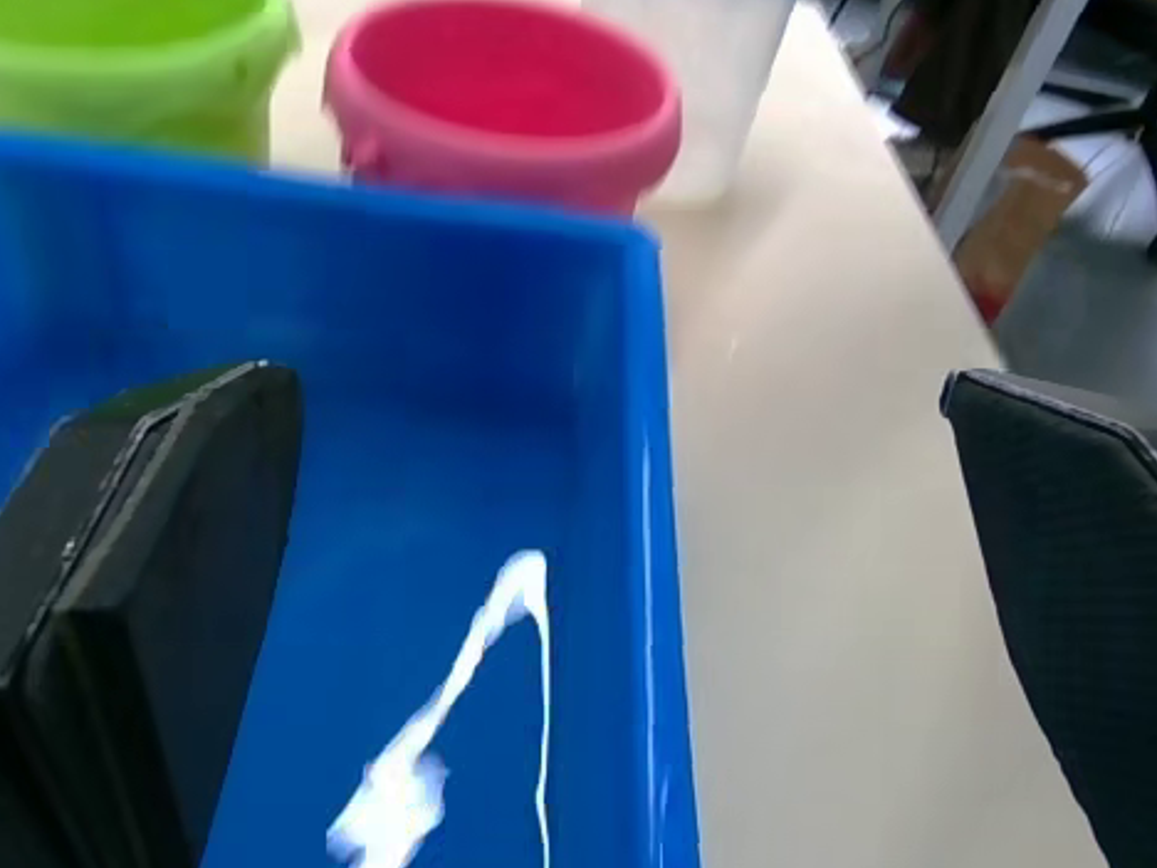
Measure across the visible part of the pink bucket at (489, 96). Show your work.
True size ≈ 11.1 cm
Endpoints: (328, 74), (679, 122)
Apparent size = √((679 − 328)² + (122 − 74)²) = 354 px
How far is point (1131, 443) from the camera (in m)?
0.07
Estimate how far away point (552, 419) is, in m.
0.31
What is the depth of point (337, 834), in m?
0.21
